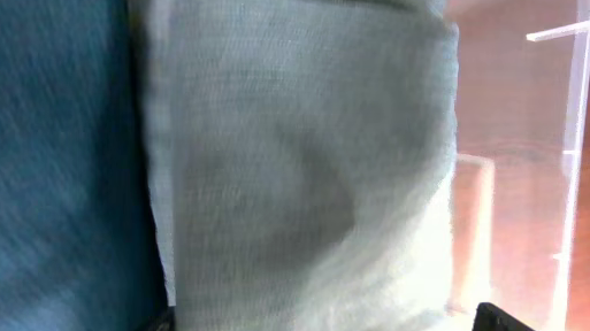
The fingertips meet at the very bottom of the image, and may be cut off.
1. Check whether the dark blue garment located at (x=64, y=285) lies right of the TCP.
no
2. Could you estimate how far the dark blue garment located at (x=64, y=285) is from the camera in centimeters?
~10.8 centimetres
